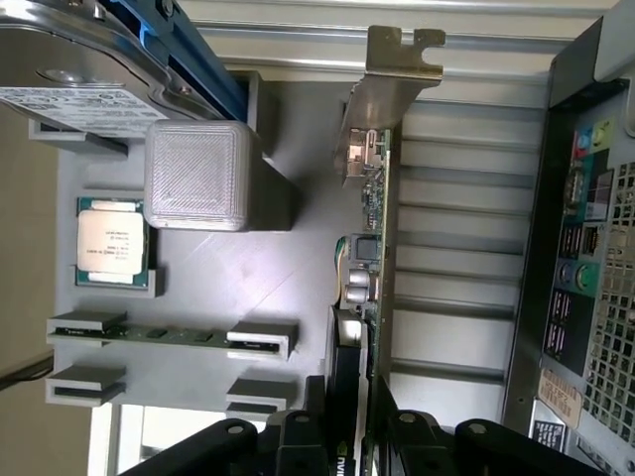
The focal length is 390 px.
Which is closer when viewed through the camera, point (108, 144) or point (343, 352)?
point (343, 352)

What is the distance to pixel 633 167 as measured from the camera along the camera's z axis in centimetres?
16.3

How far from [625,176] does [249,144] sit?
164 mm

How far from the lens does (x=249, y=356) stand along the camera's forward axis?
0.219 metres

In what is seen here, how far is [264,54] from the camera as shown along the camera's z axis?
0.245 meters

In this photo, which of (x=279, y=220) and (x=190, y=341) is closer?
(x=279, y=220)

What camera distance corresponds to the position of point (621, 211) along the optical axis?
16.7 cm

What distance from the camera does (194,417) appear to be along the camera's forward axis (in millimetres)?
257

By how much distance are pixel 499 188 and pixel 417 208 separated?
50mm

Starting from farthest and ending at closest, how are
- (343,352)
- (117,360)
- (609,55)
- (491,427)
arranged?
(117,360)
(609,55)
(343,352)
(491,427)

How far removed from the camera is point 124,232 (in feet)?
0.766

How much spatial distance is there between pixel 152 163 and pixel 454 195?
185mm

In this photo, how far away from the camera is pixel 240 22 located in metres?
0.246

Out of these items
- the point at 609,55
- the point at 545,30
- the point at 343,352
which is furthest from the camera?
the point at 545,30

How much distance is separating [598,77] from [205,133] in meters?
0.177

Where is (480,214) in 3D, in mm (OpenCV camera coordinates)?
(99, -17, 234)

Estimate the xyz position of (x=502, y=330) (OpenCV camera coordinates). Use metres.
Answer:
(0.112, 0.053, 0.233)

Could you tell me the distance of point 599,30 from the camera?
17.5 cm

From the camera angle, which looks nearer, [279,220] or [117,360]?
[279,220]

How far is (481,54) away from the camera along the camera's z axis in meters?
0.231

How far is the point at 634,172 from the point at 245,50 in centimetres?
21.8

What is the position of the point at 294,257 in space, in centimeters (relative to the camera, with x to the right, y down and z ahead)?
(-1.4, 0.9, 24.0)

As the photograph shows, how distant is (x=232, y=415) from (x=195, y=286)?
0.268 feet
